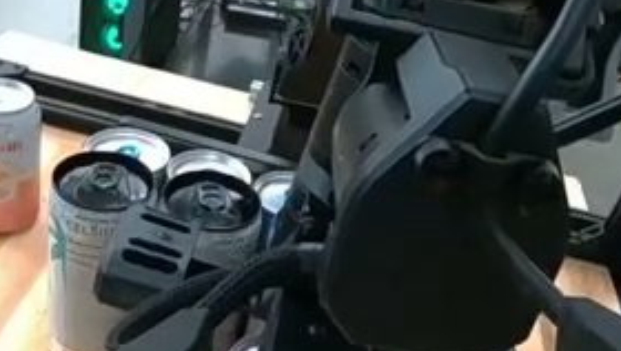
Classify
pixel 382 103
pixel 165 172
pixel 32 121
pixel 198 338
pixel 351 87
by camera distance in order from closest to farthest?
pixel 198 338, pixel 382 103, pixel 351 87, pixel 165 172, pixel 32 121

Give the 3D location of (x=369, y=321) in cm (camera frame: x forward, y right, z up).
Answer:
(18.6, 1.5, -3.8)

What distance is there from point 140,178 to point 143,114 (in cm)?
43.7

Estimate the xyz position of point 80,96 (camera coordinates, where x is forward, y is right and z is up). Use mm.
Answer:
(816, -260, 88)

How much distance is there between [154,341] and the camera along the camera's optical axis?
3.60 inches

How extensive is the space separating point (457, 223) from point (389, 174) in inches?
0.85

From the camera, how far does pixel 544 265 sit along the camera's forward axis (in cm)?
18.1

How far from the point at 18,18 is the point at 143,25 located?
47.15 inches

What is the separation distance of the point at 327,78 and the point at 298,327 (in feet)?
1.495

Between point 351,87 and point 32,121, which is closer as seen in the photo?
point 351,87

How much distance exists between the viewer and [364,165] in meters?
0.178

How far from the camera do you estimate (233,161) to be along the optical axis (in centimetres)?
45.4

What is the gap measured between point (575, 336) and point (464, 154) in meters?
0.078

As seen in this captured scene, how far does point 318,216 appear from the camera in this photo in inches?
10.35

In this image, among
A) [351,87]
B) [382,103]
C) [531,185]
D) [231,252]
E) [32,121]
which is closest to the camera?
[531,185]

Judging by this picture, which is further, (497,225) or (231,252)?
(231,252)

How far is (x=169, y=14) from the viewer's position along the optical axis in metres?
2.290

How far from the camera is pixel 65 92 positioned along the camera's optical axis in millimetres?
818

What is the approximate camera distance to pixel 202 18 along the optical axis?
2756mm

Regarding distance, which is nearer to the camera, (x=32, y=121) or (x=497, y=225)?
(x=497, y=225)

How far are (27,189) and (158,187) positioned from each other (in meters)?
0.233

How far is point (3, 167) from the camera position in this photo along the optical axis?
58.0 centimetres

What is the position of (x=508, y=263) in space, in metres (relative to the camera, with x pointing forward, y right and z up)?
(0.175, 0.048, -0.022)
